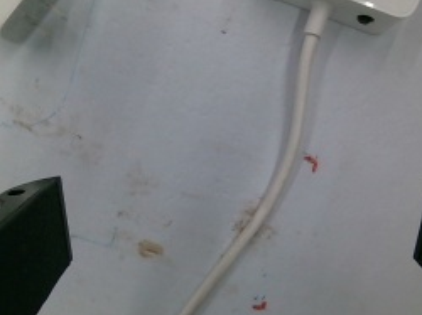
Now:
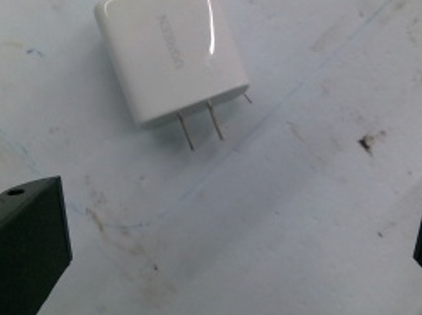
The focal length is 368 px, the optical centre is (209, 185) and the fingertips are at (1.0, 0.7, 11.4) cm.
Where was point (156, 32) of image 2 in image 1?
out of view
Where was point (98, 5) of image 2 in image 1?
out of view
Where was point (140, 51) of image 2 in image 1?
out of view
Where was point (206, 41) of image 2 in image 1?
out of view
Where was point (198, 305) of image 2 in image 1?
[122, 148]
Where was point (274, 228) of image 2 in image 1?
[145, 67]
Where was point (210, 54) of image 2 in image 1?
out of view
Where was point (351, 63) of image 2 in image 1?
out of view
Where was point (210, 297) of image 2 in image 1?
[127, 138]
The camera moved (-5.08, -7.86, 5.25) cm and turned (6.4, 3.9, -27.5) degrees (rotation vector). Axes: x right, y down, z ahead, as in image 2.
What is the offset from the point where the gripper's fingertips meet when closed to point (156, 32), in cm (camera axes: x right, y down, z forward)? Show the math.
Same point in image 1: out of view, so can't triangulate
Depth: about 13.5 cm
Right of the camera = (x - centre x) * depth / focal length = (156 - 209) * 13.5 / 368 = -1.9 cm
Down from the camera = (y - centre y) * depth / focal length = (32 - 185) * 13.5 / 368 = -5.6 cm
Offset = (right, down, depth) - fingertips = (-1.9, -5.6, 13.5) - (1.0, 0.7, 11.4) = (-2.9, -6.3, 2.1) cm
Would the fingertips close on that exact spot? no
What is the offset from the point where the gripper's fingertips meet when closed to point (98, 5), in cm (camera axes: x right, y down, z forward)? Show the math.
Same point in image 1: out of view, so can't triangulate
Depth: about 13.5 cm
Right of the camera = (x - centre x) * depth / focal length = (98 - 209) * 13.5 / 368 = -4.1 cm
Down from the camera = (y - centre y) * depth / focal length = (5 - 185) * 13.5 / 368 = -6.6 cm
Offset = (right, down, depth) - fingertips = (-4.1, -6.6, 13.5) - (1.0, 0.7, 11.4) = (-5.1, -7.3, 2.1) cm
Would the fingertips close on that exact spot? no
